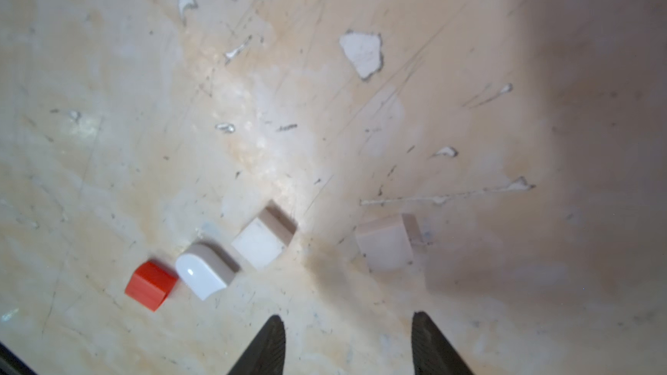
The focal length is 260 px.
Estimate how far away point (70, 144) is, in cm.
10.0
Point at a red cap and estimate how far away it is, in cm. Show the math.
Pixel: (150, 284)
Edges: (133, 274), (167, 296)
Span in the image = sqrt((167 - 133)^2 + (296 - 274)^2) = 40 px
Real span ≈ 1.7 cm
Distance = focal length * real span / span in the image = 260 * 1.7 / 40 = 11.1 cm
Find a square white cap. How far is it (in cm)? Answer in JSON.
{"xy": [260, 248], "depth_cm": 9.9}
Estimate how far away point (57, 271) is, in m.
0.128
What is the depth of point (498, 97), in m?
0.078
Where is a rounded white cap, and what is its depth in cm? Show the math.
Pixel: (203, 274)
Edges: (184, 251), (220, 289)
Span in the image = sqrt((220 - 184)^2 + (289 - 251)^2) = 52 px
Real span ≈ 2.1 cm
Distance = focal length * real span / span in the image = 260 * 2.1 / 52 = 10.5 cm
